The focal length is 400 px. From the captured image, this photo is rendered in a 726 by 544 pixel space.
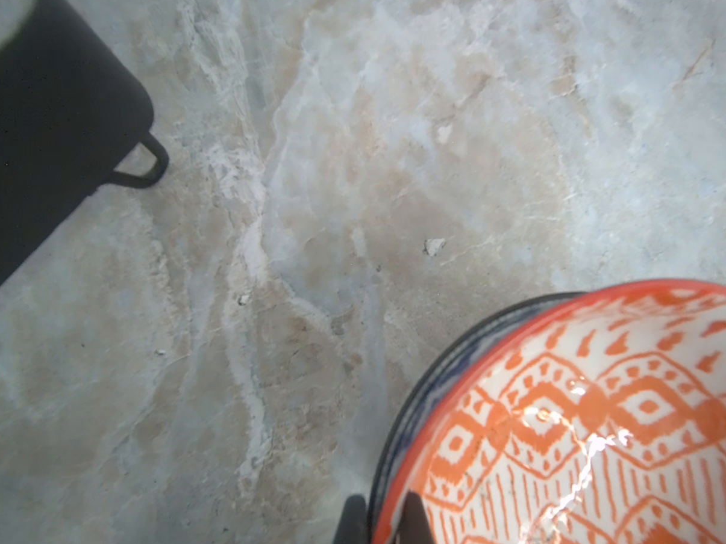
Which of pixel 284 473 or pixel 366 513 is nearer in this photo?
pixel 366 513

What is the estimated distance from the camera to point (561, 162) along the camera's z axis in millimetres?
168

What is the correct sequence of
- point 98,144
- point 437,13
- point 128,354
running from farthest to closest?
point 437,13, point 128,354, point 98,144

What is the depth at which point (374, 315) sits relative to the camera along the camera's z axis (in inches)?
6.13

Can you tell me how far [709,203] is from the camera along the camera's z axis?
0.571 ft

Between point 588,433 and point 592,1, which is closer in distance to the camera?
point 588,433

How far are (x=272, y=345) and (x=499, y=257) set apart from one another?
95 mm

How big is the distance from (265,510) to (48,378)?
3.43 inches

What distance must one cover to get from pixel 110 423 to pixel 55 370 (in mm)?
25

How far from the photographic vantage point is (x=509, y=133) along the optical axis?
16.7 centimetres

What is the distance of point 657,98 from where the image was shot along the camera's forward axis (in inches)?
6.88

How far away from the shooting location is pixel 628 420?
0.116m

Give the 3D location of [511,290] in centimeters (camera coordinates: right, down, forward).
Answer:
(6.1, 0.7, 16.2)

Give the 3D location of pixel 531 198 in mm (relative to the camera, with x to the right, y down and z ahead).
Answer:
(70, -28, 166)

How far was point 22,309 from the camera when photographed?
0.472 feet

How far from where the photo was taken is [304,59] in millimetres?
160

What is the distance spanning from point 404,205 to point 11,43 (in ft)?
0.381

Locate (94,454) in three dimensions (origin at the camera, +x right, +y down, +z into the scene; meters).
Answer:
(-0.093, 0.060, 0.143)

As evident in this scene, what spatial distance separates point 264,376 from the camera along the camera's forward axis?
150 mm

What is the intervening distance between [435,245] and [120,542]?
15.1 cm

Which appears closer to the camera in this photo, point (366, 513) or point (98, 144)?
point (366, 513)

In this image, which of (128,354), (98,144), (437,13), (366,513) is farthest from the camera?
(437,13)
